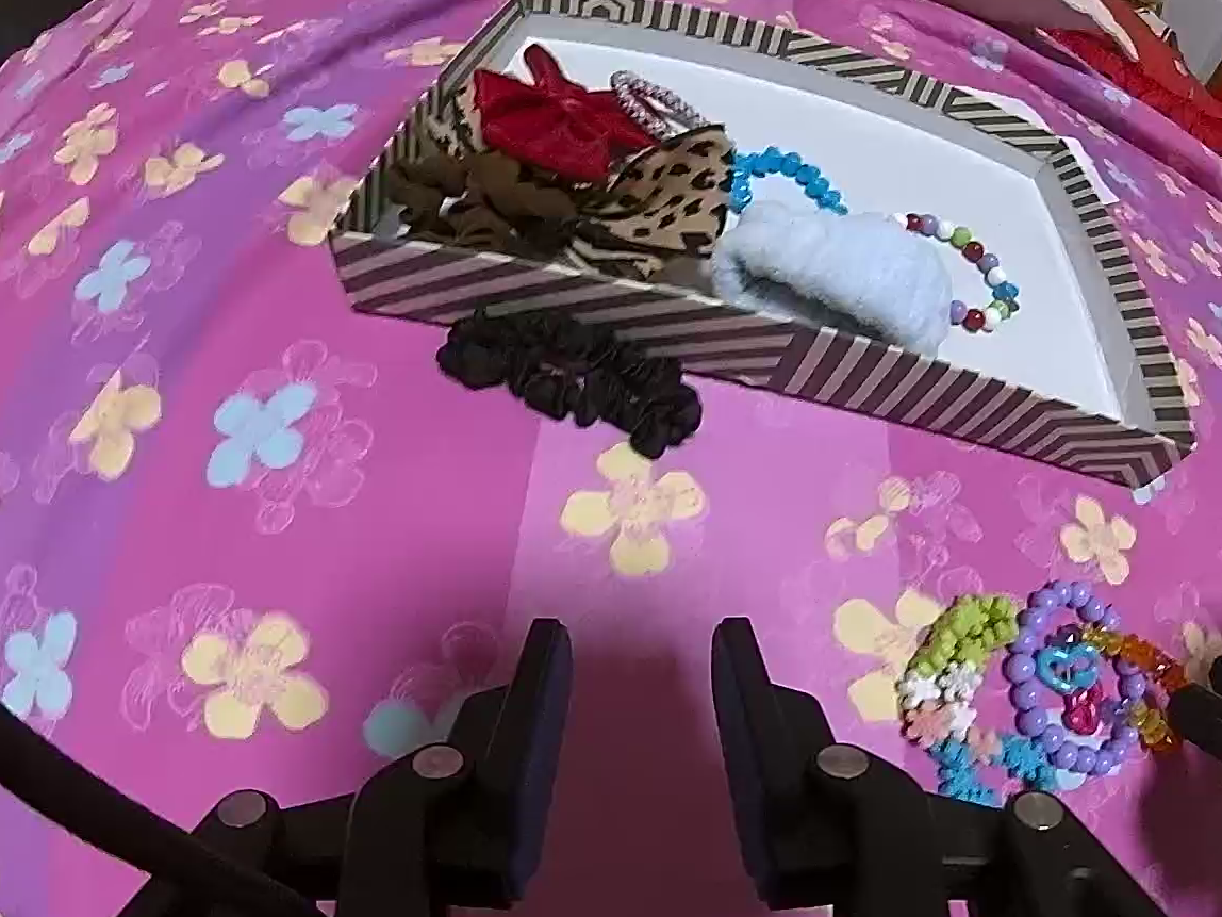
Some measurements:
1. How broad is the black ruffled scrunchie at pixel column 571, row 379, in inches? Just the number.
1.2
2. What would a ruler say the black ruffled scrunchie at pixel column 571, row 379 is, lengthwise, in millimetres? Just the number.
81
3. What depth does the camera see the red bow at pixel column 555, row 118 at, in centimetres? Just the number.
21.7
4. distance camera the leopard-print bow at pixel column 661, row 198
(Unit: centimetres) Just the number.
21.5
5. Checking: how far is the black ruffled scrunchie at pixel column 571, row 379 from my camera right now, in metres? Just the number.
0.193
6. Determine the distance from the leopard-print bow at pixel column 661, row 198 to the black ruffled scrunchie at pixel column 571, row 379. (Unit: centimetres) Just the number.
7.7
